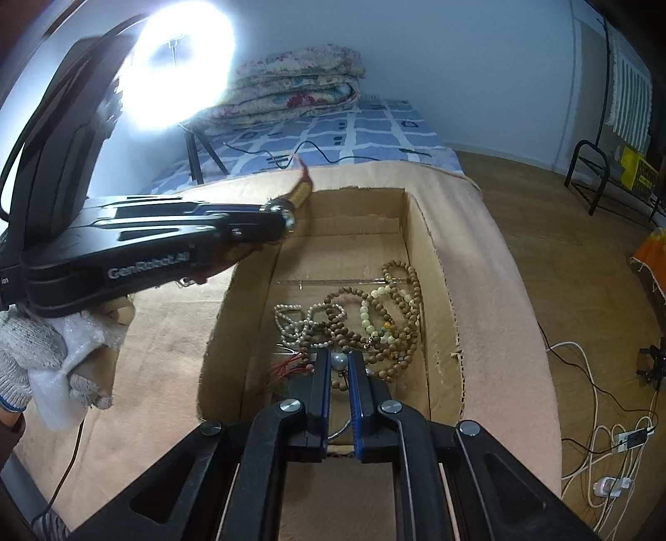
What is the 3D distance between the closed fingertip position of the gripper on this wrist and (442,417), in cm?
9.1

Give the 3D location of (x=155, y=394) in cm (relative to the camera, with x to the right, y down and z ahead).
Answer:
(-19.2, 11.1, 20.5)

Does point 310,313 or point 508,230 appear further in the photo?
point 508,230

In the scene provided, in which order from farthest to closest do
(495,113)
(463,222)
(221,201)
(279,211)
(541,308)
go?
(495,113)
(541,308)
(221,201)
(463,222)
(279,211)

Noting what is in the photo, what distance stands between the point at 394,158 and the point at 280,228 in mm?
462

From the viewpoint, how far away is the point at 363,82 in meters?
1.068

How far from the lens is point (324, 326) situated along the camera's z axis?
0.234 metres

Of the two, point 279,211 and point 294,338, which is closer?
point 279,211

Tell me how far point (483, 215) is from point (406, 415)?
0.386 metres

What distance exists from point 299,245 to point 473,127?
155.7cm

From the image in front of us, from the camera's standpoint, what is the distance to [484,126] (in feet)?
3.763

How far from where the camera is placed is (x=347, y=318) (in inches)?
9.52

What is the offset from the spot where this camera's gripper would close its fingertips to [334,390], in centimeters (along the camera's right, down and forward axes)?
(-0.2, 4.4, 6.6)

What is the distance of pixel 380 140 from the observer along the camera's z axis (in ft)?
1.982

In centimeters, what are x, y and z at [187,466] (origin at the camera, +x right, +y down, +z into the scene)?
(-3.9, 4.6, 4.6)

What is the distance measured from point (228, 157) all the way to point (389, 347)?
2.363 feet

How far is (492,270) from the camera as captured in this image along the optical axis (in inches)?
10.77

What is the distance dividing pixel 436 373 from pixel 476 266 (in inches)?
6.55

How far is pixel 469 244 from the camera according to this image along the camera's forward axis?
30.3 centimetres

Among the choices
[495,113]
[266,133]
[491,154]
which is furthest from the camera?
[491,154]

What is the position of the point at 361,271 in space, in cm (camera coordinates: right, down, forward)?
(2.8, -1.9, 27.6)

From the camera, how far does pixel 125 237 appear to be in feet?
0.219

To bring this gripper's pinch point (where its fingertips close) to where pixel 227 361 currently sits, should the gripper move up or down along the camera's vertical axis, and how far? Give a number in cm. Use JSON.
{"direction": "down", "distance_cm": 2.0}

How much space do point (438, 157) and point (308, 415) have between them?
23.89 inches

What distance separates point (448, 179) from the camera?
1.373ft

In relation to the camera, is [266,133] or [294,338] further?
[266,133]

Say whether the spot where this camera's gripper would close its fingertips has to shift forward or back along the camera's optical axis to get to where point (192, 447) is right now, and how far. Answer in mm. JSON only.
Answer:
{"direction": "back", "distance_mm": 78}
